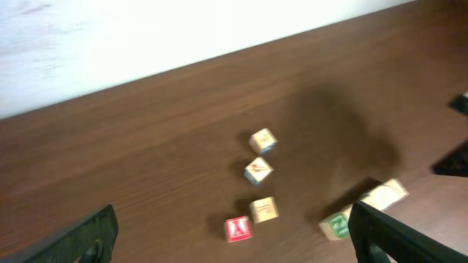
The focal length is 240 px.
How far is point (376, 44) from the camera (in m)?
0.602
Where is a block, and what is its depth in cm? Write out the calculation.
Location: (236, 225)
Endpoints: (226, 231), (249, 226)
Size in the image = √((249 − 226)² + (231 − 226)²) = 24 px
Actual size ≈ 3.5 cm
Distance from the camera = focal length × actual size ÷ size in the image = 240 × 3.5 ÷ 24 = 35.0 cm
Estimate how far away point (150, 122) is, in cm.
43.6
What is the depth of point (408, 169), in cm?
44.7
